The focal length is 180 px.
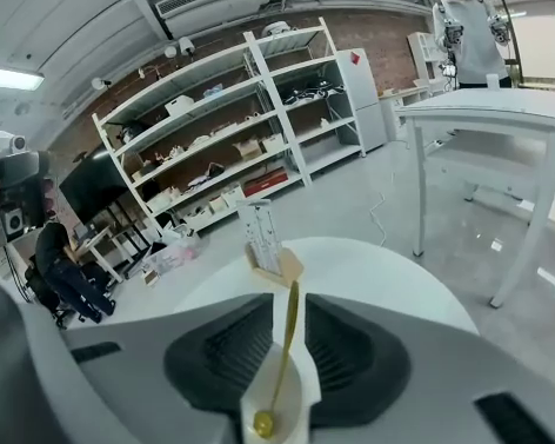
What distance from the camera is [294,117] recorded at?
94.17 inches

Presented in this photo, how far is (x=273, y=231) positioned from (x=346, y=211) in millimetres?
1351

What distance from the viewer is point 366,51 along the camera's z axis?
2.123 m

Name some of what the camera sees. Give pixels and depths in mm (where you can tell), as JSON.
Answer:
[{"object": "white rectangular table", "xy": [500, 114]}, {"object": "napkin holder", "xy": [262, 238], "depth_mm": 282}, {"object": "small white cup", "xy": [296, 389]}, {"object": "yellow-green spoon", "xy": [289, 332]}]

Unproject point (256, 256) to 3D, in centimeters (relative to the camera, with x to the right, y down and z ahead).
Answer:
(-3.7, 6.2, 32.0)

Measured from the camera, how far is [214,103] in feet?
5.784

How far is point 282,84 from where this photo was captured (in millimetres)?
2146

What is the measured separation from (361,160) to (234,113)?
6.292 ft

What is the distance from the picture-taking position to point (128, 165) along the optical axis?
2.104 meters

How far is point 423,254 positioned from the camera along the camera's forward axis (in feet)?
2.699

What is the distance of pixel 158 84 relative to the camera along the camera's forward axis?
1381 mm

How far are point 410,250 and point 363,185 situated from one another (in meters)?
0.970

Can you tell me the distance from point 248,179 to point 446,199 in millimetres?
2421

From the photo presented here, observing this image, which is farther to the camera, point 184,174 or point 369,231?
point 184,174

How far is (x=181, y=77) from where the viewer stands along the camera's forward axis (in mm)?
1488

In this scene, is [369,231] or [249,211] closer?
[249,211]

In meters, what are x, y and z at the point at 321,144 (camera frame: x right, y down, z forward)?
(0.702, -1.244, 2.630)

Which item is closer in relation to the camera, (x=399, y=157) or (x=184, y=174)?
(x=399, y=157)
